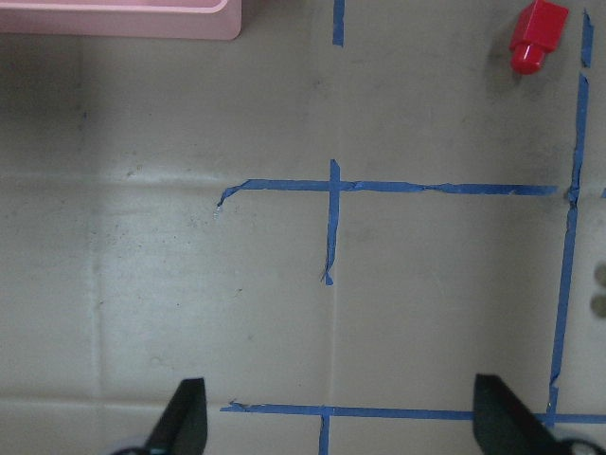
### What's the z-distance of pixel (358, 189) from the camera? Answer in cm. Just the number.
44.2

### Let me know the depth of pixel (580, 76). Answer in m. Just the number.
0.423

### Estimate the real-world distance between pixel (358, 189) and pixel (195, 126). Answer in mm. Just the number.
174

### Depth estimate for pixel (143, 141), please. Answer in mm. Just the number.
442

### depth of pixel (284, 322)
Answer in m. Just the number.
0.462

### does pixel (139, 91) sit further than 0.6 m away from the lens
nope

